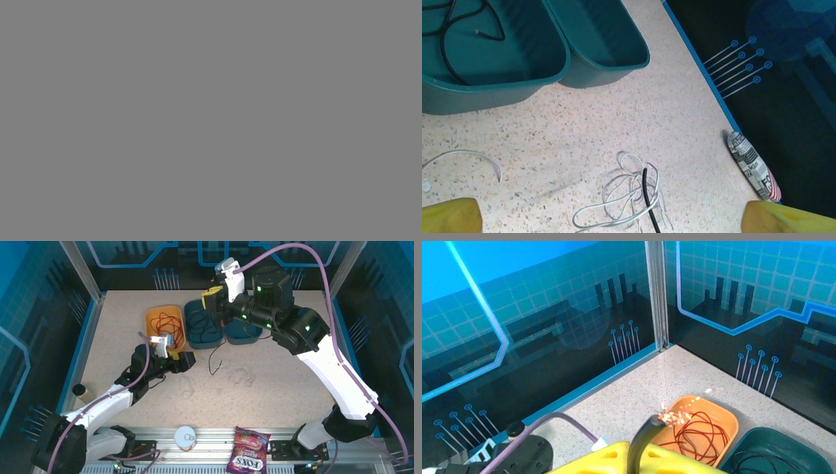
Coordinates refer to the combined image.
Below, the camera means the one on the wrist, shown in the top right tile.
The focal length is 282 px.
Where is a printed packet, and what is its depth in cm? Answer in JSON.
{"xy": [751, 163], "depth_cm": 57.4}
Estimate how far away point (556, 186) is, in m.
0.284
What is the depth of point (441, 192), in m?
0.215
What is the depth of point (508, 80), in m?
0.302
